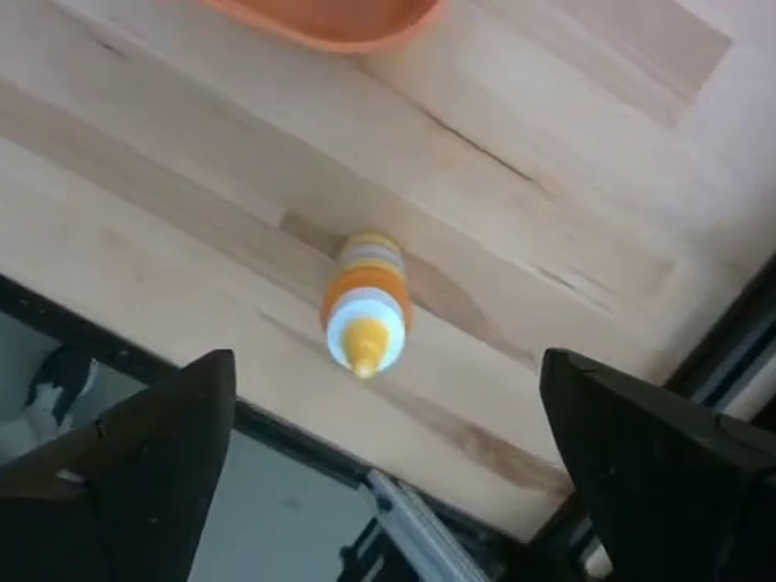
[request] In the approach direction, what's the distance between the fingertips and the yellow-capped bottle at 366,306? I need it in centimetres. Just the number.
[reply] 6.8
